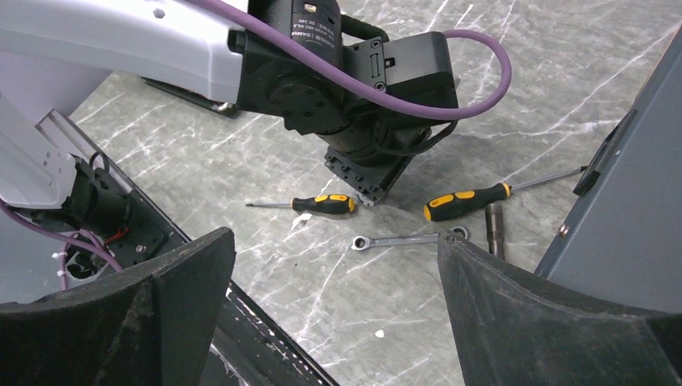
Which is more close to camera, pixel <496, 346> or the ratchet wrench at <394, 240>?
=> pixel <496, 346>
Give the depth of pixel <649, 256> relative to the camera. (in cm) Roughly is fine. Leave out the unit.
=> 11
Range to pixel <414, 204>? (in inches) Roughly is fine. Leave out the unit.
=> 18
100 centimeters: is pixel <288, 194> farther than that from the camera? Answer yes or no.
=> No.
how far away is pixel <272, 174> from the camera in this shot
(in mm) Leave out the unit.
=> 508
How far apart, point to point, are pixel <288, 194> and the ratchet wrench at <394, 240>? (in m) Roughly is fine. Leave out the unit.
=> 0.16
